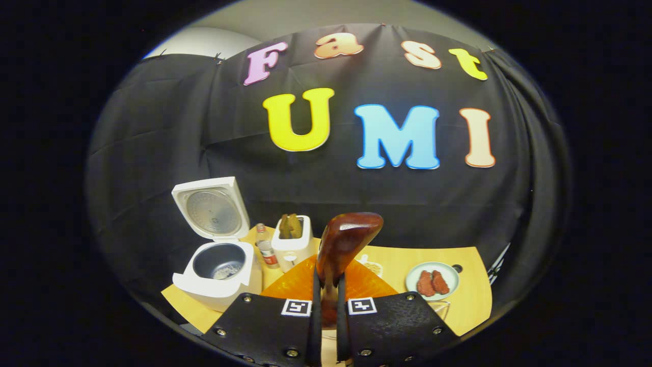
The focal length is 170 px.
Q1. The spot at pixel (359, 93) and the wooden spoon seen at (344, 244): distance?
A1. They're about 670 millimetres apart.

Q2. Could you estimate how far the spot at pixel (359, 93) is from the camera?
A2. Close to 549 millimetres.

Q3. More than 200 millimetres between the camera and the wooden spoon seen at (344, 244)? Return a boolean.
A3. False

Q4. Depth reading at the spot at pixel (438, 196)?
A4. About 567 millimetres from the camera.

Q5. I'd like the distance from the camera to the spot at pixel (402, 115).
A5. Estimated at 535 millimetres.

